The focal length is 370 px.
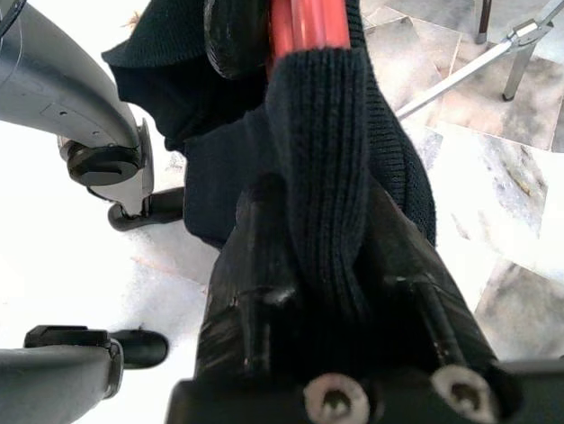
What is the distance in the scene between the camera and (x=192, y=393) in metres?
0.06

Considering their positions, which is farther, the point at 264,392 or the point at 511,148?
the point at 511,148

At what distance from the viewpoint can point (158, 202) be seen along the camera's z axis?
2.390 feet

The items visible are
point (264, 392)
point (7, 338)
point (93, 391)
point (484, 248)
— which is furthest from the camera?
point (484, 248)

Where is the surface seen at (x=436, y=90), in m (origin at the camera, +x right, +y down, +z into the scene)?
(0.331, -0.260, 0.766)

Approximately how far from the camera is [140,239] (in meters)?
0.74

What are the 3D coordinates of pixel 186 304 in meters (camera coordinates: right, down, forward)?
(-0.189, 0.183, 0.720)

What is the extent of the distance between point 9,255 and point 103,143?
48.2 centimetres

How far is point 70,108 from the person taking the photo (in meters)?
0.32

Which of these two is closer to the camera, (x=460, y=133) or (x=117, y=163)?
(x=117, y=163)

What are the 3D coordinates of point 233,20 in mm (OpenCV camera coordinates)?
(-11, -45, 85)

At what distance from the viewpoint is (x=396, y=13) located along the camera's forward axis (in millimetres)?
985

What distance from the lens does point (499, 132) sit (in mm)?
945

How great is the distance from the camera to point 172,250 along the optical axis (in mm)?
740

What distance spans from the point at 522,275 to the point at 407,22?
724 millimetres

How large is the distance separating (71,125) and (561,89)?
1221 millimetres

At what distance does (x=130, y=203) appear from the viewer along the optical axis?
0.60m

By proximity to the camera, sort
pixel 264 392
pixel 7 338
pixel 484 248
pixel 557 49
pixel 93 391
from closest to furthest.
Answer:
pixel 264 392
pixel 93 391
pixel 7 338
pixel 484 248
pixel 557 49

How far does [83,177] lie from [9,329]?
458mm

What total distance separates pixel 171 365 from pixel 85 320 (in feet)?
0.60

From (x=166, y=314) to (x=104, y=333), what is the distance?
29.8cm

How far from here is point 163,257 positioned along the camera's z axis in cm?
73.5

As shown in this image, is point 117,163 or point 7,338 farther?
point 7,338
